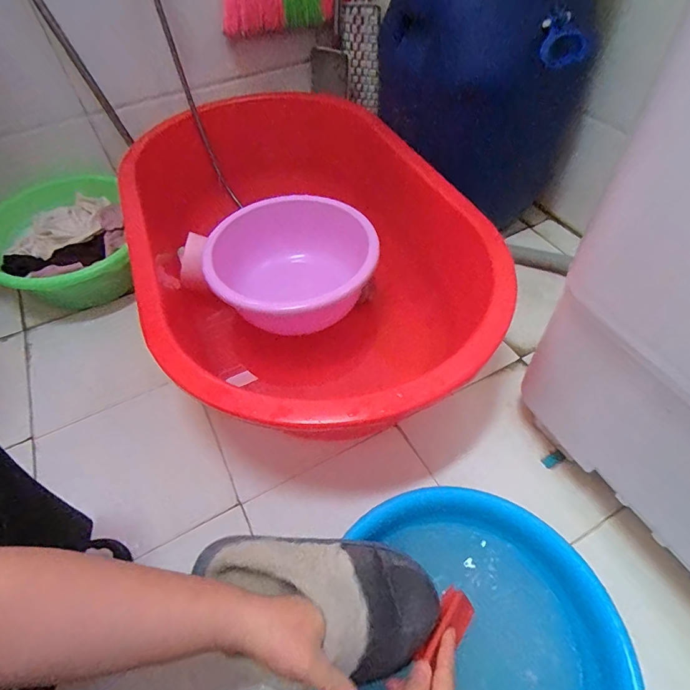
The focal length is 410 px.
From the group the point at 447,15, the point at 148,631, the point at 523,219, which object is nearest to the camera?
the point at 148,631

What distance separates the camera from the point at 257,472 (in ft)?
2.30

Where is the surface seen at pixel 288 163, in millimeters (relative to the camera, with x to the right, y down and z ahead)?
(-163, -523, 1197)

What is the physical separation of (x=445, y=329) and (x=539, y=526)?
1.342 feet

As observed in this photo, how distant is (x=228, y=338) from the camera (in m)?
0.83

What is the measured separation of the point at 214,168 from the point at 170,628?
1075 millimetres

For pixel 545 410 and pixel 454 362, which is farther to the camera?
pixel 545 410

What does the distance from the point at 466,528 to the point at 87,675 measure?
417 mm

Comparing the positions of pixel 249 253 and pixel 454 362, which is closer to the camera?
pixel 454 362

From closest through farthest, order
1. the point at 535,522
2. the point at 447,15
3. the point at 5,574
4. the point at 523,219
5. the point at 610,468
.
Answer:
the point at 5,574
the point at 535,522
the point at 610,468
the point at 447,15
the point at 523,219

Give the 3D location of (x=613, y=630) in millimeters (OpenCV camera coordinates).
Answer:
(289, 307, 446)

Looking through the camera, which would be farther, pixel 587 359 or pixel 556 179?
pixel 556 179

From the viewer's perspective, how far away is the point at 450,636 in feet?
1.44

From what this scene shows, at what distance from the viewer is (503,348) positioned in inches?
32.00

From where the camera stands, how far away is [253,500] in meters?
0.68

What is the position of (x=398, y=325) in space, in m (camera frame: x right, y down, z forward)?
(0.109, -0.040, 0.847)

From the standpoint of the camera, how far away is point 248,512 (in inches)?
26.60

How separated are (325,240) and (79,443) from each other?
0.60m

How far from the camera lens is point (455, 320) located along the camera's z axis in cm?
82.9

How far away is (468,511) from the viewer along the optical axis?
0.54 meters

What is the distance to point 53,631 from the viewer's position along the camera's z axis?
30.3 centimetres

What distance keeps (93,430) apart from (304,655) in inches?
24.21

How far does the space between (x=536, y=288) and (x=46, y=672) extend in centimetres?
93.6
